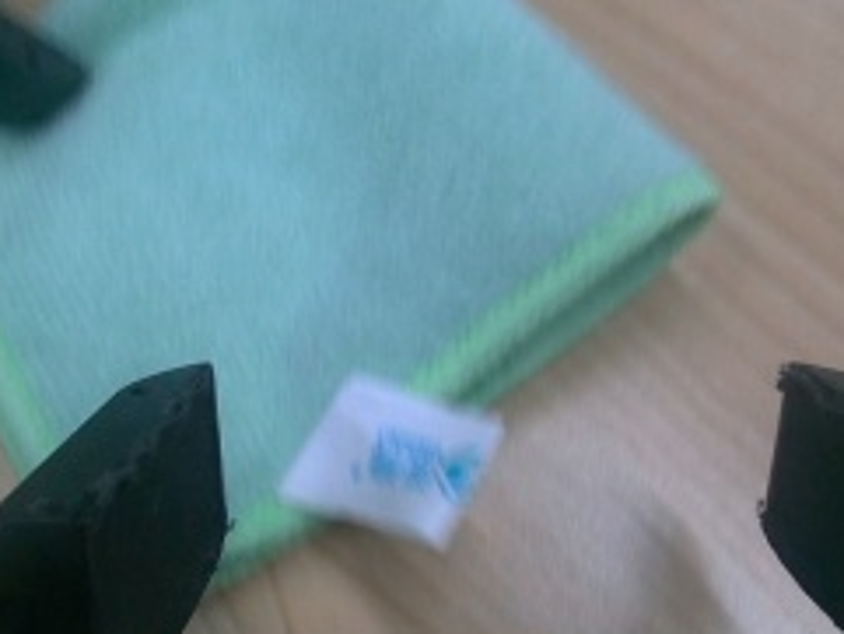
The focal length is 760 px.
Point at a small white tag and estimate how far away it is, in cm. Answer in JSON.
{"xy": [397, 453], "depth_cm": 12.7}
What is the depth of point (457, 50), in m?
0.152
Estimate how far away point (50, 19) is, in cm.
16.7
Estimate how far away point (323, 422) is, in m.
0.130
